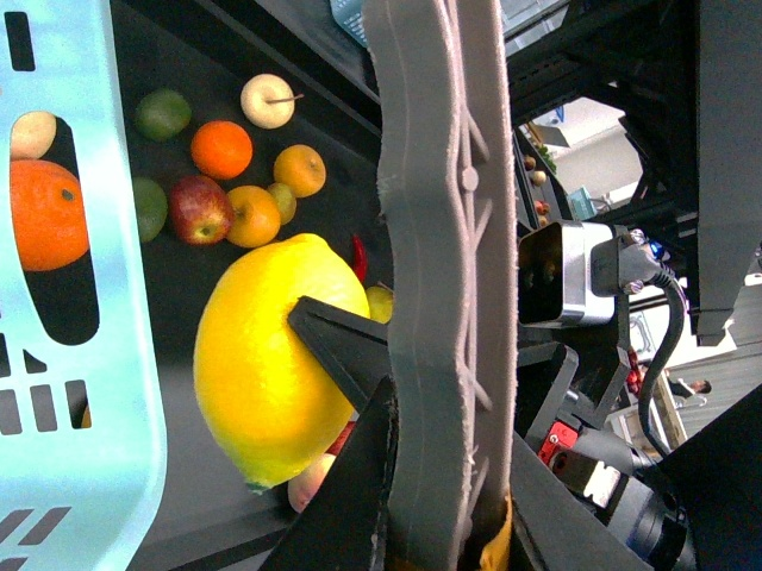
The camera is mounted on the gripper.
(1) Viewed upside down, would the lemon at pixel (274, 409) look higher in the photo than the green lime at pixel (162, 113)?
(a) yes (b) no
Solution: (a)
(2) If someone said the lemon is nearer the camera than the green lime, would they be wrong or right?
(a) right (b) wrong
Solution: (a)
